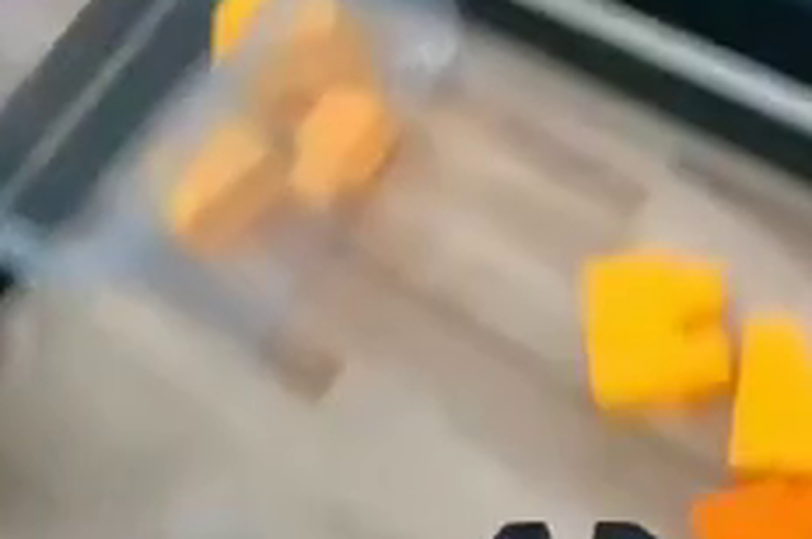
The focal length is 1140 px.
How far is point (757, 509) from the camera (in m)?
0.44
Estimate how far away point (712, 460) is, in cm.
48.4
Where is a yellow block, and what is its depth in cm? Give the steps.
Pixel: (719, 365)
Opposite edges: (658, 250), (658, 407)
Size in the image = 407 − 250 = 157 px
Actual size ≈ 6.9 cm
Distance from the camera = focal length × actual size ÷ size in the image = 1140 × 6.9 ÷ 157 = 50.1 cm
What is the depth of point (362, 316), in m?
0.56
